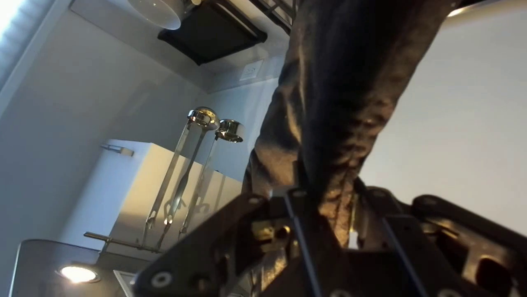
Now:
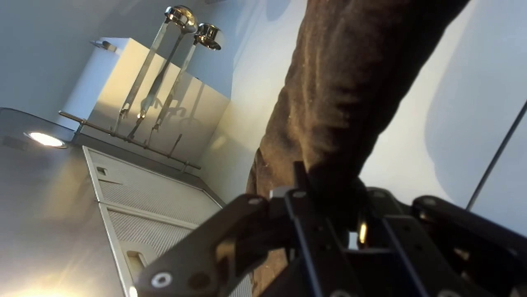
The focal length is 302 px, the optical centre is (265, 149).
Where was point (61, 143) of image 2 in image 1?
[94, 275]
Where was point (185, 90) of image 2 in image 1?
[207, 185]
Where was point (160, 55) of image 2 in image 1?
[184, 156]
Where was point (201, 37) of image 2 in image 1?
[223, 132]
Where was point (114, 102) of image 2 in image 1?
[138, 211]
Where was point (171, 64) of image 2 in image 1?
[194, 163]
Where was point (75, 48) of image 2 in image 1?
[84, 152]
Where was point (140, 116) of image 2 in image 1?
[167, 222]
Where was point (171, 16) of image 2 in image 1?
[194, 118]
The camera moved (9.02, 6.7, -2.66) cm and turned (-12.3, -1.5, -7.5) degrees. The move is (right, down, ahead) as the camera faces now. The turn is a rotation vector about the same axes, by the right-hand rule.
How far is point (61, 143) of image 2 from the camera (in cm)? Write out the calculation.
In image 1: (94, 275)
Lens distortion: small
With the camera's turn undone = (94, 275) rotated by (12.3, 1.5, 7.5) degrees = (103, 182)
Parallax in x = 103 - 61 = 42 px
Pixels from centre = 103 - 265 = -162 px
Depth = (focal length × move right - pixels from centre × move ahead) / parallax = (302 × 9.02 - (-162) × (-2.66)) / 42 = (2724.04 - 430.92) / 42 = 2293.12 / 42 = 54.6 cm
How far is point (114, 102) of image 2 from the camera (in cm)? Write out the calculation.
In image 1: (138, 211)
Lens distortion: small
With the camera's turn undone = (138, 211) rotated by (12.3, 1.5, 7.5) degrees = (146, 129)
Parallax in x = 146 - 114 = 32 px
Pixels from centre = 146 - 265 = -119 px
Depth = (focal length × move right - pixels from centre × move ahead) / parallax = (302 × 9.02 - (-119) × (-2.66)) / 32 = (2724.04 - 316.54) / 32 = 2407.5 / 32 = 75.2 cm
